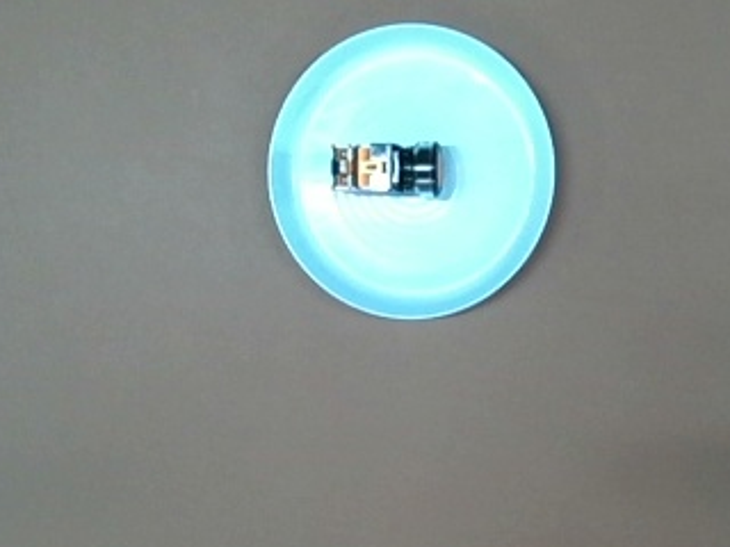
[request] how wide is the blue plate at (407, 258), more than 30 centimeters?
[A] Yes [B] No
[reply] [B]
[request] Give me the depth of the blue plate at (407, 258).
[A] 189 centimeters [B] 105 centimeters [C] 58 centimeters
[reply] [C]
